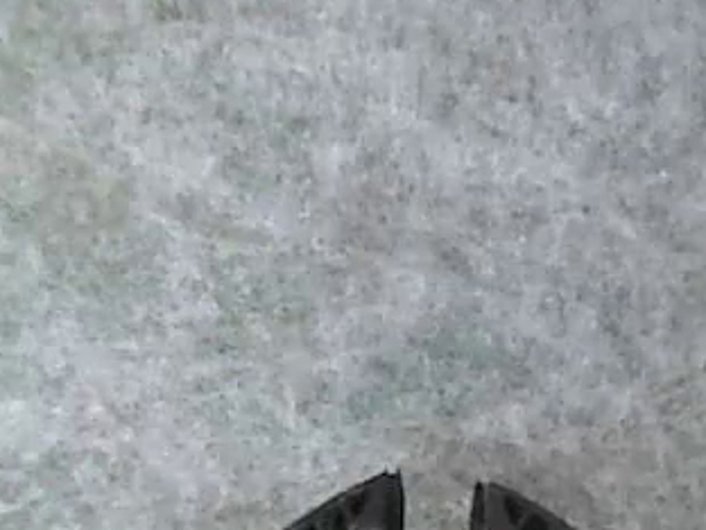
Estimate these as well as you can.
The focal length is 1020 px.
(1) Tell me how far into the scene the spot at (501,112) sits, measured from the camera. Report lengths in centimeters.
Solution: Depth: 14.5cm.
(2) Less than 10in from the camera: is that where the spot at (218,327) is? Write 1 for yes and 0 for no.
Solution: 1
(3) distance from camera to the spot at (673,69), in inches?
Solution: Estimated at 5.7in.
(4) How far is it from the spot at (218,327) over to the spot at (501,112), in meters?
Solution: It comes to 0.049m.
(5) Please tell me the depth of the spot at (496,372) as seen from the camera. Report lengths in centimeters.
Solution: Close to 13.8cm.
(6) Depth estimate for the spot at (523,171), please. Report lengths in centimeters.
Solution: Looks like 14.3cm.
